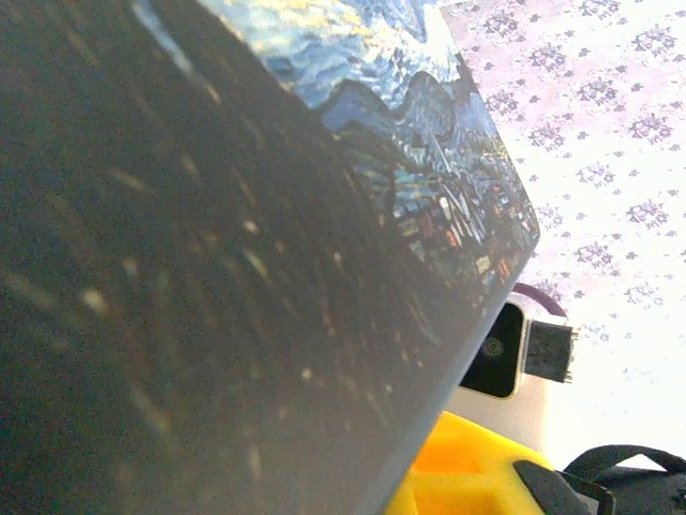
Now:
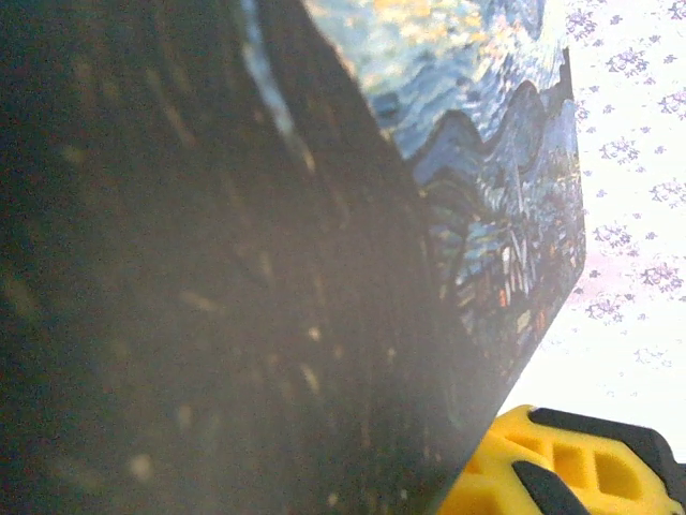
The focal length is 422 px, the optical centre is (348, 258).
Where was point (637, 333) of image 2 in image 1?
[624, 351]
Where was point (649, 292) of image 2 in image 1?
[633, 311]
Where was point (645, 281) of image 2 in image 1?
[629, 300]
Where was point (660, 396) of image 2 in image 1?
[651, 414]
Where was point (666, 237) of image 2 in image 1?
[645, 257]
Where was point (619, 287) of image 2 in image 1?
[603, 306]
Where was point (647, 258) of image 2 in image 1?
[629, 277]
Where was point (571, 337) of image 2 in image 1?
hidden
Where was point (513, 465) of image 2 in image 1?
on the gripper
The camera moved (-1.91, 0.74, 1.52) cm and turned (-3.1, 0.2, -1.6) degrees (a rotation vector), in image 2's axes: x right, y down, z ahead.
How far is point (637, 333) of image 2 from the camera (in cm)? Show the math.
Match in image 1: (624, 351)
Lens distortion: small
With the camera's turn undone = (624, 351) rotated by (3.1, -0.2, 1.6) degrees = (617, 335)
Parallax in x = 617 - 637 = -20 px
Pixels from centre = 617 - 348 = 269 px
Depth = (focal length · move right - pixels from centre · move ahead) / parallax = (422 · (-1.91) - 269 · 1.52) / (-20) = (-806.02 - 408.88) / (-20) = -1214.9 / (-20) = 60.7 cm
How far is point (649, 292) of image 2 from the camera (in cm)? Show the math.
Match in image 1: (633, 311)
Lens distortion: small
With the camera's turn undone = (633, 311) rotated by (3.1, -0.2, 1.6) degrees = (628, 296)
Parallax in x = 628 - 649 = -21 px
Pixels from centre = 628 - 348 = 280 px
Depth = (focal length · move right - pixels from centre · move ahead) / parallax = (422 · (-1.91) - 280 · 1.52) / (-21) = (-806.02 - 425.6) / (-21) = -1231.62 / (-21) = 58.6 cm
